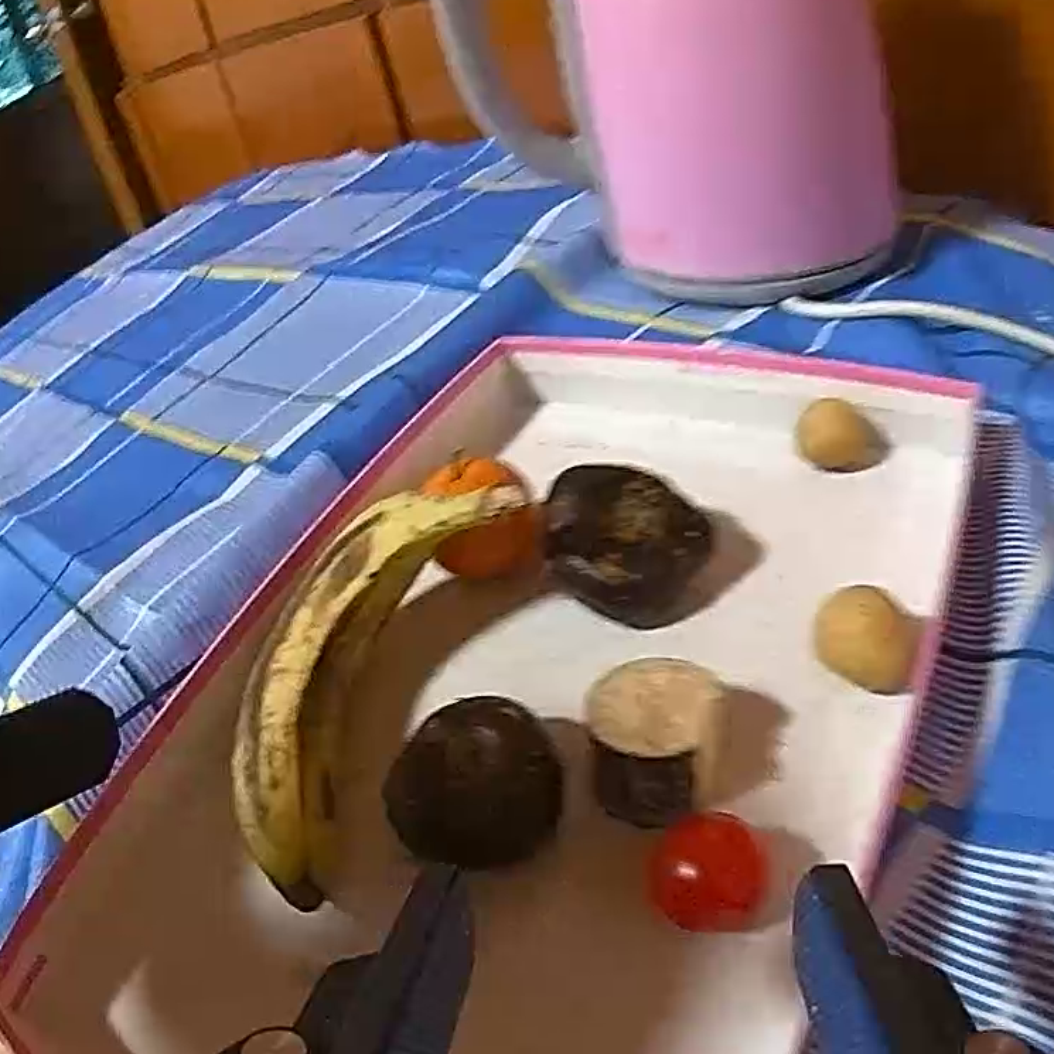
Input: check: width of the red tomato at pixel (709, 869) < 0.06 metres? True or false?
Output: true
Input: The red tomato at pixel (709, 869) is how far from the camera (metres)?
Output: 0.176 metres
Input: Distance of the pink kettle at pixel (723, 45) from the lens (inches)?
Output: 11.3 inches
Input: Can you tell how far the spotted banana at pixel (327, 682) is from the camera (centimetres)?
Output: 22.9 centimetres
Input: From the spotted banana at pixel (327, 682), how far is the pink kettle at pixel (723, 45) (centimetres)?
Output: 28.7 centimetres
